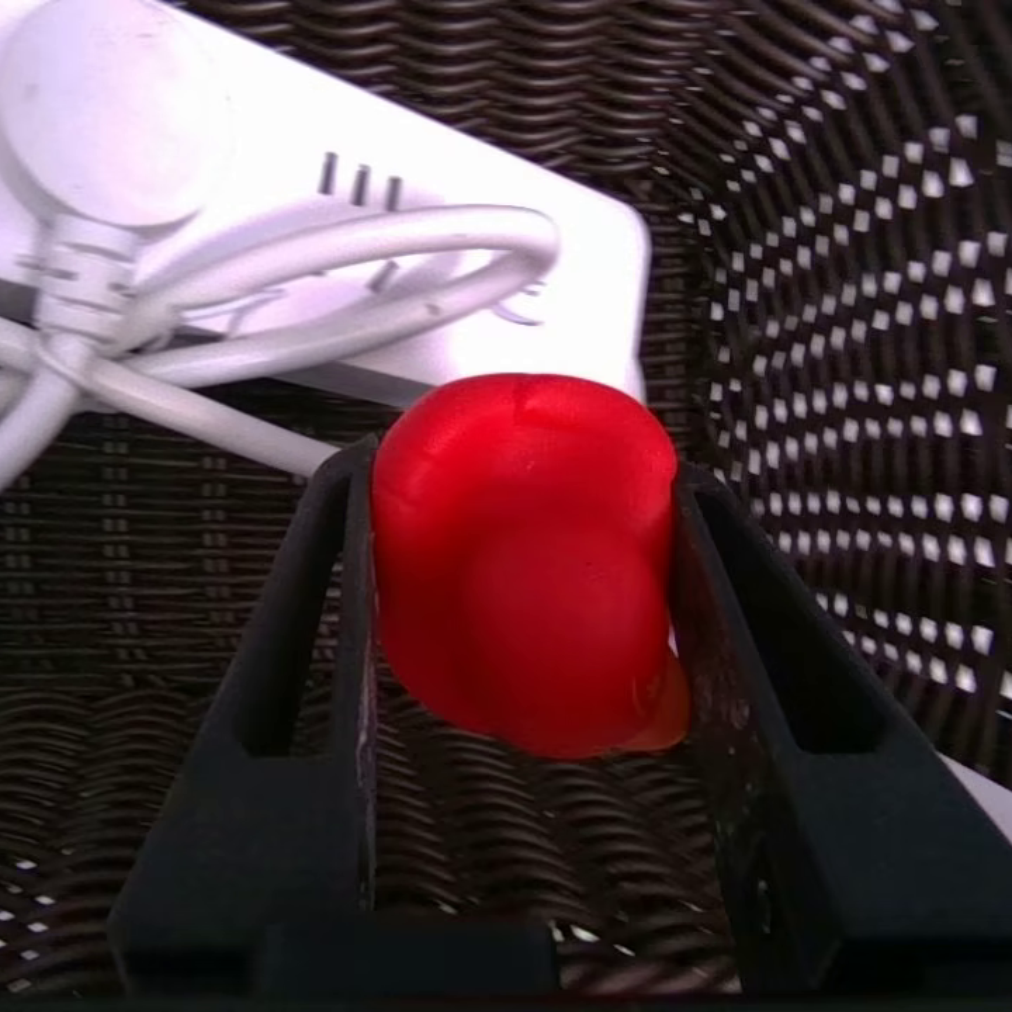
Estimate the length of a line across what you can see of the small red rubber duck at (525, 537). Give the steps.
True span ≈ 5.2 cm
Endpoints: (516, 375), (538, 755)
Span in the image = √((538 − 516)² + (755 − 375)²) = 381 px
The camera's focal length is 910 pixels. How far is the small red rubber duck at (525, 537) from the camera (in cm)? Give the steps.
Depth = focal length × true span / span in the image = 910 × 5.2 / 381 = 12.4 cm
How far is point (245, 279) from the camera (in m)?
0.134
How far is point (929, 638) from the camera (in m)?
0.169
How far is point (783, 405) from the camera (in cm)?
20.7
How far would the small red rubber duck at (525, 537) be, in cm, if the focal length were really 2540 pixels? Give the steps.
Depth = focal length × true span / span in the image = 2540 × 5.2 / 381 = 34.7 cm
